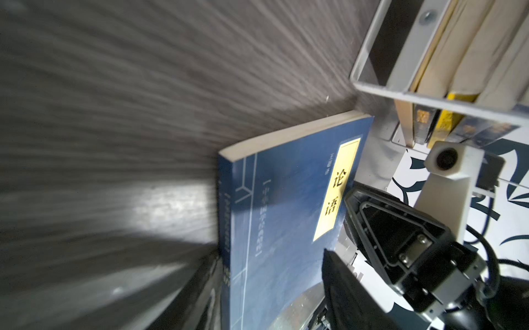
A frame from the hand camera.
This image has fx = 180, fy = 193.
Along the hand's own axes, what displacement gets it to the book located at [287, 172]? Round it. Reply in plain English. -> 1 cm right, 4 cm up and 2 cm forward, relative to the hand.
